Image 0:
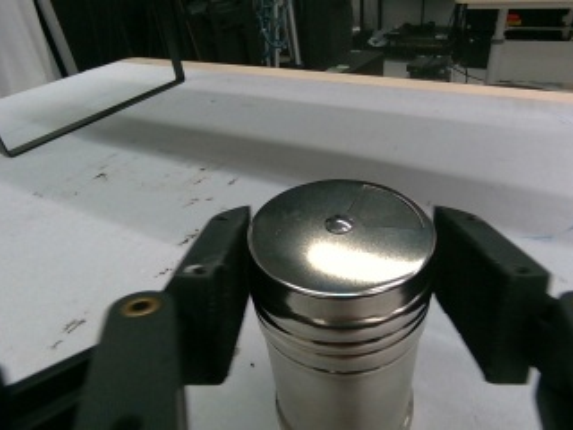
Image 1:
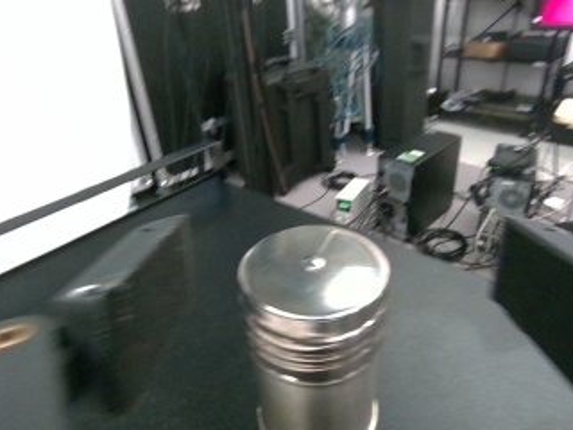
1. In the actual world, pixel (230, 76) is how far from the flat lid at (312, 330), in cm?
122.3
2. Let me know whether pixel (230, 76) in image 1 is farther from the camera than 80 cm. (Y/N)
Y
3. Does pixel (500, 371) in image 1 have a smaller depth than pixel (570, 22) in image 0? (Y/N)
Y
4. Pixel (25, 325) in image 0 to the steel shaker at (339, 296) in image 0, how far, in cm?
17.0
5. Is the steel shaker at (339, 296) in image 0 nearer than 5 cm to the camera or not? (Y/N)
N
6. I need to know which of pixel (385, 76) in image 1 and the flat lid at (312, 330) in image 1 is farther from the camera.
pixel (385, 76) in image 1
